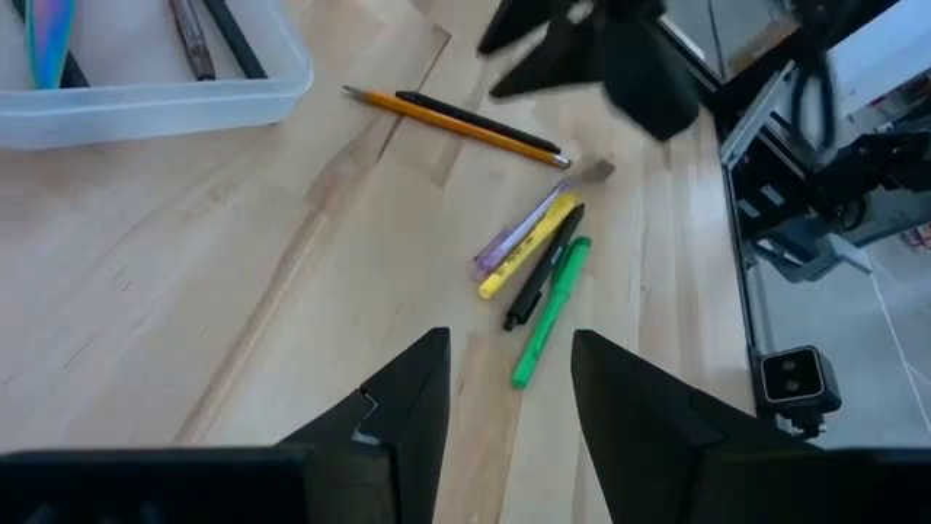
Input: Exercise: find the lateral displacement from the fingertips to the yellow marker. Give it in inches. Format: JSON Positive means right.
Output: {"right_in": 2.5}
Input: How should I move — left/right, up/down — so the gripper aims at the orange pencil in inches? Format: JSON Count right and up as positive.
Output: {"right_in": -2.6, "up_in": 2.1}
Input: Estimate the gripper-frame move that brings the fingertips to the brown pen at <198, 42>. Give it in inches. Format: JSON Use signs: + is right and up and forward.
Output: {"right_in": -5.8, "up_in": 3.2, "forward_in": 6.3}
